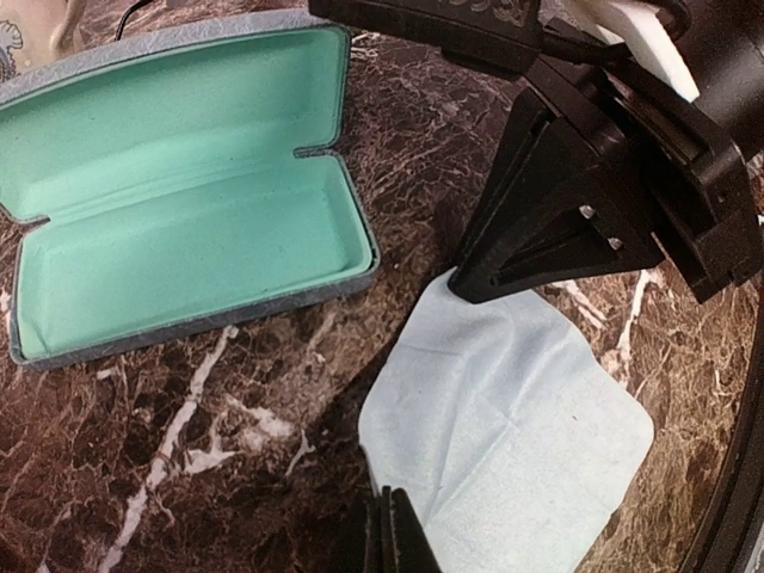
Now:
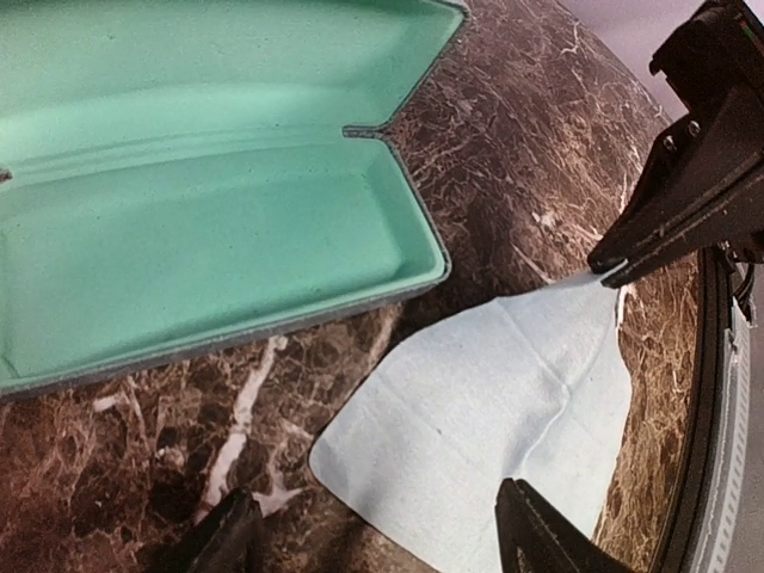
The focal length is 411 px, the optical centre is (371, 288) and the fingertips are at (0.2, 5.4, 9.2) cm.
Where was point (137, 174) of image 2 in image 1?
[133, 210]
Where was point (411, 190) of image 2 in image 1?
[352, 197]
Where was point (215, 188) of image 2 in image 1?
[193, 213]
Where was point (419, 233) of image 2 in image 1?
[355, 234]
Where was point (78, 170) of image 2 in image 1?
[91, 211]
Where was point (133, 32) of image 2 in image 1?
[107, 112]
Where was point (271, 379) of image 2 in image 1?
[221, 360]
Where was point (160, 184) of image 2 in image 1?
[152, 215]
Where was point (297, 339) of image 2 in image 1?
[246, 330]
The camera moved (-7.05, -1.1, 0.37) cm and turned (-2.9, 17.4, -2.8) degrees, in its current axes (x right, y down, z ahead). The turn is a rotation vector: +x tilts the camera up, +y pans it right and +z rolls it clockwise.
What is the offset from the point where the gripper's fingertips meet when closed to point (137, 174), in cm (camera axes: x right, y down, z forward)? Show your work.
Match in image 1: (133, 210)
Lens distortion: too large to triangulate
Depth ≈ 11.6 cm
Right of the camera ≈ -7.7 cm
Down from the camera ≈ -3.7 cm
Offset = (right, down, depth) - fingertips = (-7.7, -3.7, 11.6) - (0.2, 5.4, 9.2) = (-7.9, -9.1, 2.4) cm
Is that point where the fingertips would close? no
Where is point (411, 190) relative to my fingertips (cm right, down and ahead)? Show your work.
Match in image 1: (352, 197)
Lens distortion: small
Corrected for the turn = (352, 197) rotated by (2.9, -17.4, 2.8) degrees = (225, 164)
Disparity in x = 225 - 411 = -186 px
Pixels from centre = 225 - 371 = -146 px
Depth = (focal length * move right - pixels from centre * move ahead) / disparity = (411 * (-7.05) - (-146) * 0.37) / (-186) = (-2897.55 - (-54.02)) / (-186) = -2843.53 / (-186) = 15.3 cm
Right of the camera = (x - centre x) * depth / focal length = (411 - 371) * 15.3 / 411 = 1.5 cm
Down from the camera = (y - centre y) * depth / focal length = (190 - 288) * 15.3 / 411 = -3.6 cm
Offset = (right, down, depth) - fingertips = (1.5, -3.6, 15.3) - (0.2, 5.4, 9.2) = (1.3, -9.0, 6.1) cm
Is that point where the fingertips would close? no
